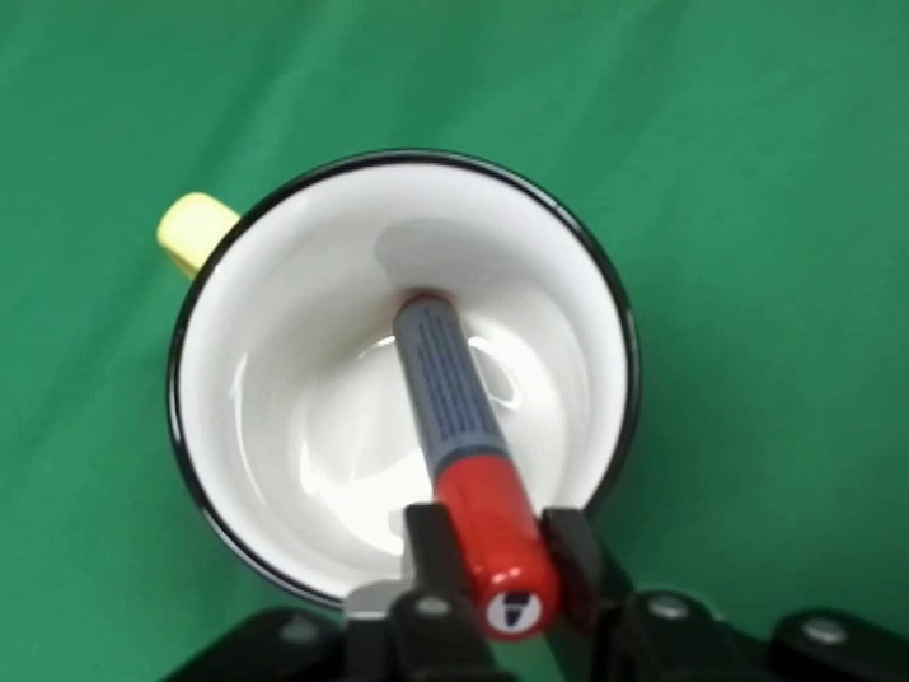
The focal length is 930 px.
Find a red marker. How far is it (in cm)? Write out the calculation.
Position in the image: (472, 472)
Endpoints: (433, 481), (508, 453)
Size in pixels = sqrt((508 - 433)**2 + (481 - 453)**2) = 80 px
Real size ~ 1.5 cm
Distance = focal length * real size / size in pixels = 930 * 1.5 / 80 = 17.4 cm
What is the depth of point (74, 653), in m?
0.282
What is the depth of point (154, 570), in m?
0.281
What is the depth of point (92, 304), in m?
0.300
